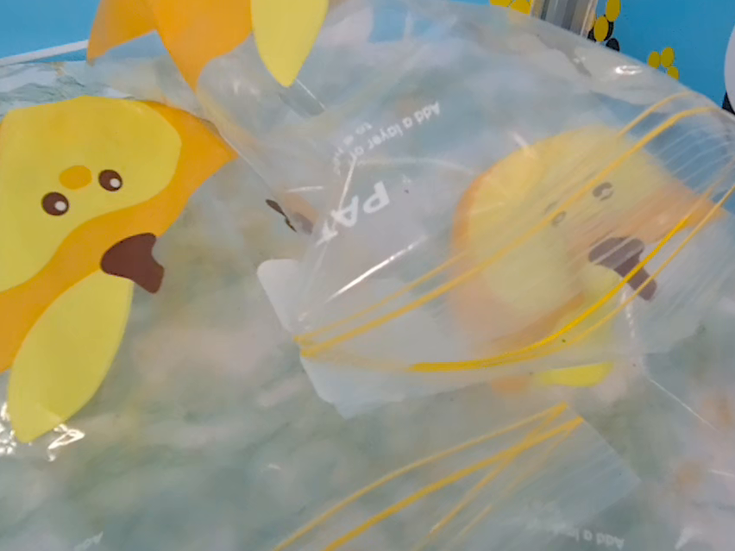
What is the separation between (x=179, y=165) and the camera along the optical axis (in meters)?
0.205

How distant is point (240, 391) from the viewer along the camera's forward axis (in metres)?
0.209

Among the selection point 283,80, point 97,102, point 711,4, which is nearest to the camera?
point 283,80

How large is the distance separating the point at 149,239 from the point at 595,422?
0.553 feet

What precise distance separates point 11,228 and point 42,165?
22 mm

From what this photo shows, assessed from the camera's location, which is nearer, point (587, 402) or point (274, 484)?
point (274, 484)

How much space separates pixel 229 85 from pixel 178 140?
0.057 meters

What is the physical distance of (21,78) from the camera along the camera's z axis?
0.347 metres

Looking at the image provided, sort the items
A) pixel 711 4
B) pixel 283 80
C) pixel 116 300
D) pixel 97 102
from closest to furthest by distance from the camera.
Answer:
1. pixel 283 80
2. pixel 116 300
3. pixel 97 102
4. pixel 711 4

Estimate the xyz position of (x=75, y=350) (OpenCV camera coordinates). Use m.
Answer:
(-0.087, 0.021, 0.175)

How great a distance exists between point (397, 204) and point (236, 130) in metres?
0.057

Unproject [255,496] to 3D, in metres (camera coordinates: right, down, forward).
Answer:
(-0.035, 0.065, 0.183)

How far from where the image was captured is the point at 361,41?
0.153 meters

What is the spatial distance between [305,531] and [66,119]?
14.9cm

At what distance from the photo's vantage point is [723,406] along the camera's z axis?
218mm

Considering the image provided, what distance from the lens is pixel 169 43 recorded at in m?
0.165

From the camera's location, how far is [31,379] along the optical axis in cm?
16.8

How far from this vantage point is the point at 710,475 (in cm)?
19.8

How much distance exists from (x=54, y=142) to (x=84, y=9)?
0.229 meters

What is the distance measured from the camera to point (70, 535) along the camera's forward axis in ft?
0.558

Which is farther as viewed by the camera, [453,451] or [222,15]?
[453,451]

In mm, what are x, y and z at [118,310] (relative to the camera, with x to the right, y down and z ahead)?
(-77, 10, 183)
